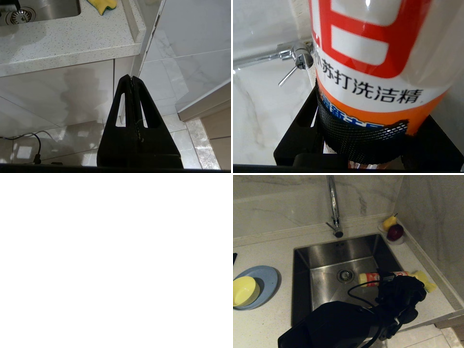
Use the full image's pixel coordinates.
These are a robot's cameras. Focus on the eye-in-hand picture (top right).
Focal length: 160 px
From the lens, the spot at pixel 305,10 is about 431 mm away.
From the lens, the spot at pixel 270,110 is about 583 mm away.
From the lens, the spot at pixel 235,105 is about 512 mm away.
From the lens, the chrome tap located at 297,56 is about 360 mm away.
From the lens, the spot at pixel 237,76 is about 464 mm away.
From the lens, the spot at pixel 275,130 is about 651 mm away.
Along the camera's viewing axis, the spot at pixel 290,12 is 427 mm out.
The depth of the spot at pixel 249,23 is 406 mm.
